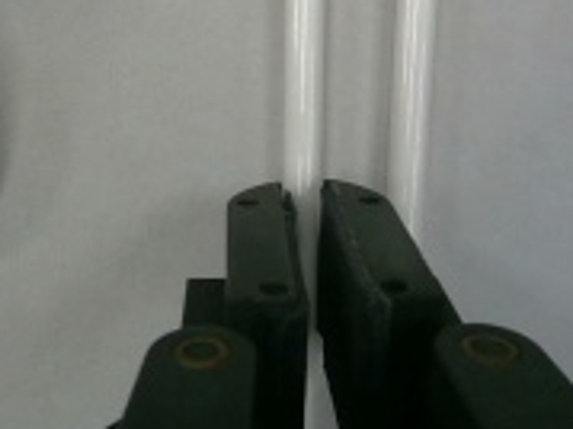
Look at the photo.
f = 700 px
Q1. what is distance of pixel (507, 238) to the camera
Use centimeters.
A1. 11.5 cm

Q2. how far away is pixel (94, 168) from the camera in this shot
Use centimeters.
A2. 10.9 cm

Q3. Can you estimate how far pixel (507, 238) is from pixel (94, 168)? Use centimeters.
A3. 6.7 cm

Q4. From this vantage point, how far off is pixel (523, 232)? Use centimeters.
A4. 11.5 cm

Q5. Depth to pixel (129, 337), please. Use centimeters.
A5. 10.9 cm

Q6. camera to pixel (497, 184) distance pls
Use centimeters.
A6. 11.5 cm

